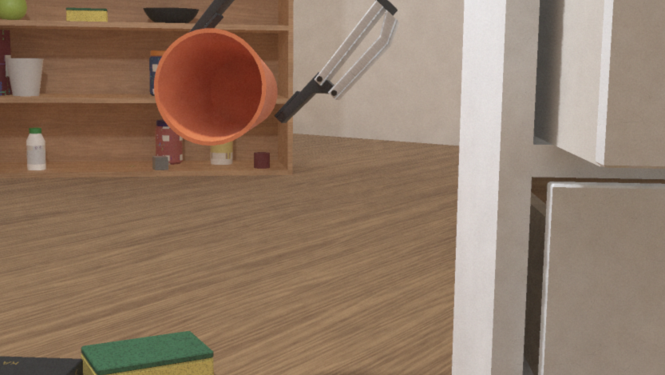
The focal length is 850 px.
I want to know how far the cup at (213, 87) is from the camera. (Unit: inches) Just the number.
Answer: 27.6
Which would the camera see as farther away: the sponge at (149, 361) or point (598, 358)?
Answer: sponge at (149, 361)
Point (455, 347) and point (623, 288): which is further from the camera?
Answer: point (455, 347)
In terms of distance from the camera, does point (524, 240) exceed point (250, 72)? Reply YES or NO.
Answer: NO
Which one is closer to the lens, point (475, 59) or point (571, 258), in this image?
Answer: point (571, 258)
